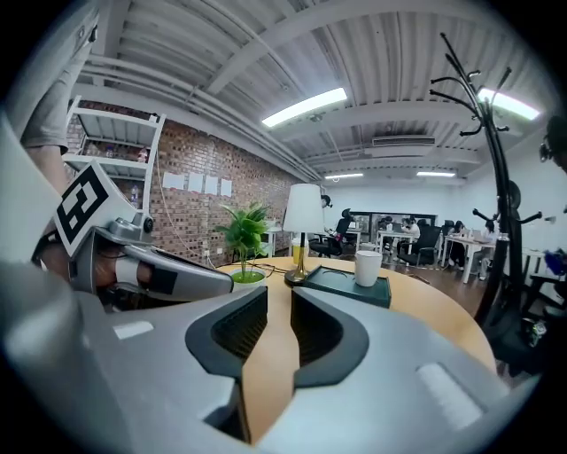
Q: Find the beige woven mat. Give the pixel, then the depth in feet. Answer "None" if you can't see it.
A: None
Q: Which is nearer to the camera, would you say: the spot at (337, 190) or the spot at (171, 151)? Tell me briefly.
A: The nearer one is the spot at (171, 151).
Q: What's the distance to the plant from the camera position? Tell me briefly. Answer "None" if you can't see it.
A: Around 0.9 feet.
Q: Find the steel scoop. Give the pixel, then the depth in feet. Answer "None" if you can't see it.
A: None
